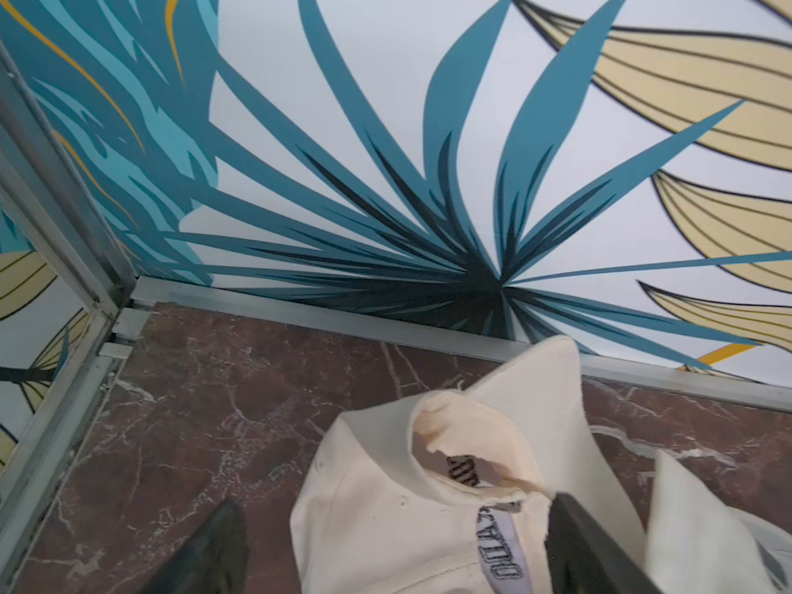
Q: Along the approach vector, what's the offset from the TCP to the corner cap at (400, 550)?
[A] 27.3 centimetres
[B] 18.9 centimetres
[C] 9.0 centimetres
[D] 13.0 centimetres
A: C
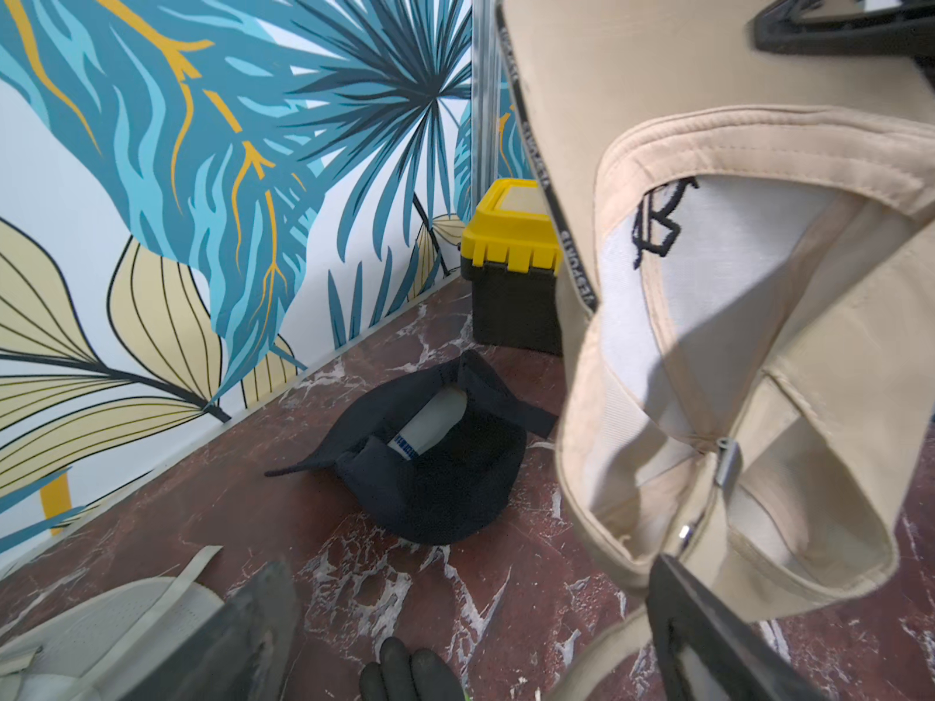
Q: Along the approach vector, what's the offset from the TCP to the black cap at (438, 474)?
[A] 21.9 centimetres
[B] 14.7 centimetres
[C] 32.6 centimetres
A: A
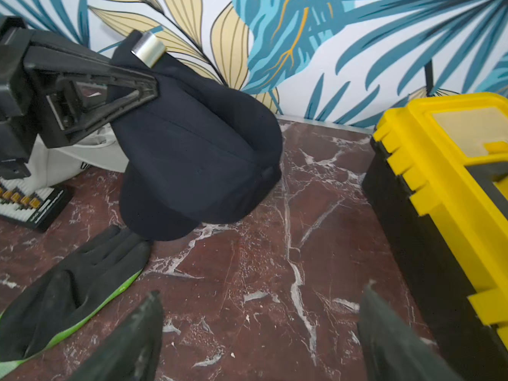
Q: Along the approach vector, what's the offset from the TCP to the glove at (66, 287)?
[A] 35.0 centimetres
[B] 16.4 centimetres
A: B
